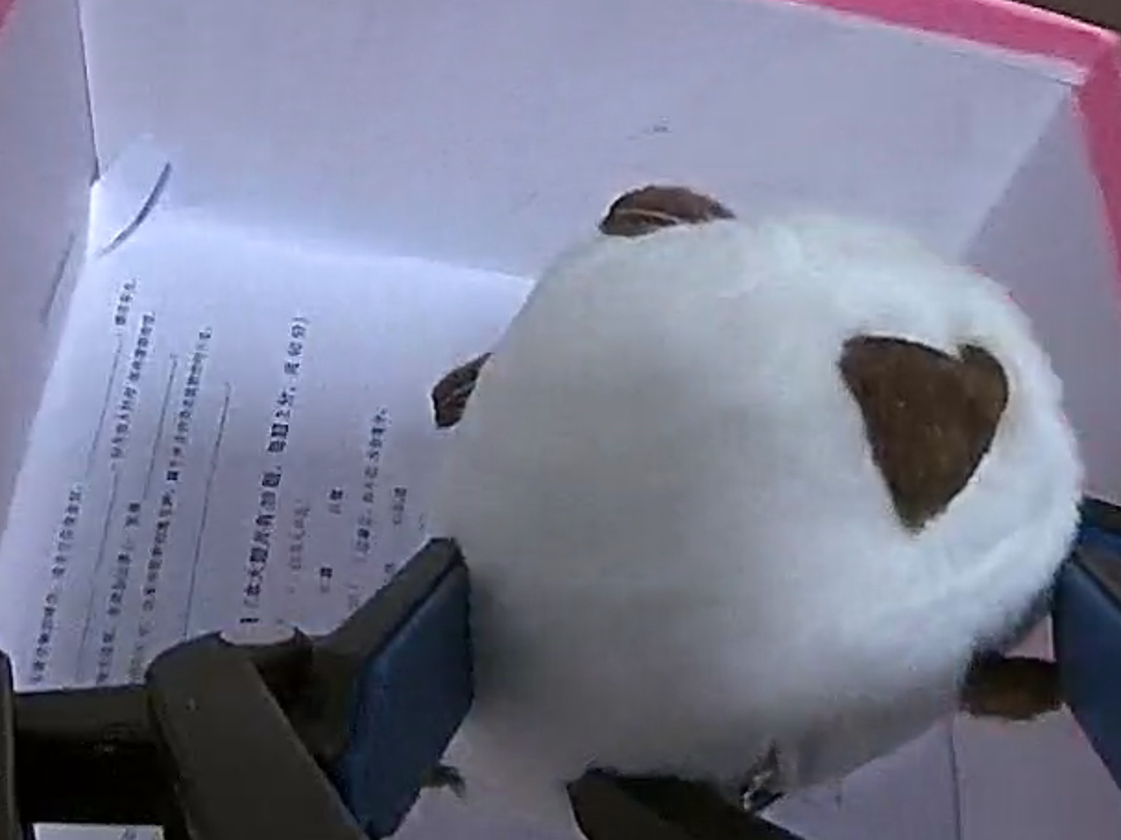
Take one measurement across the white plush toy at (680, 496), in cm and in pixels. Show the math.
Actual size ~ 6.9 cm
Endpoints: (436, 507), (1083, 480)
Size in pixels = sqrt((1083 - 436)**2 + (507 - 480)**2) = 648 px
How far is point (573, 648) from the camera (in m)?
0.13
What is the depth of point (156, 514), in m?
0.25
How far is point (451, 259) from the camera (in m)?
0.30
